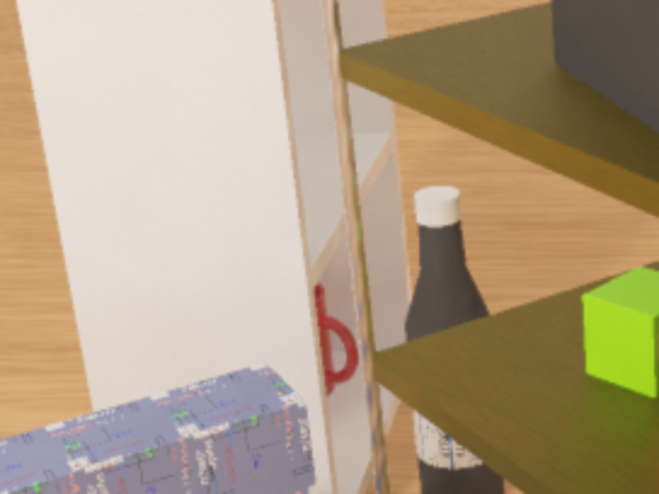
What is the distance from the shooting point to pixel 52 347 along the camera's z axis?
4.703 feet

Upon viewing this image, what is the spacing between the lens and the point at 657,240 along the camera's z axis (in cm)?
151.1

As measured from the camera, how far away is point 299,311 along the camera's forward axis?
0.99 metres

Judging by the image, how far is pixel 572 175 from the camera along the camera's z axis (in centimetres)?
65.1

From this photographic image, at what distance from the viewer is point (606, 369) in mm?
833

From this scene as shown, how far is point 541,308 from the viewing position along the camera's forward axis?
0.93 meters

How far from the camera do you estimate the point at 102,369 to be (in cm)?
104.2
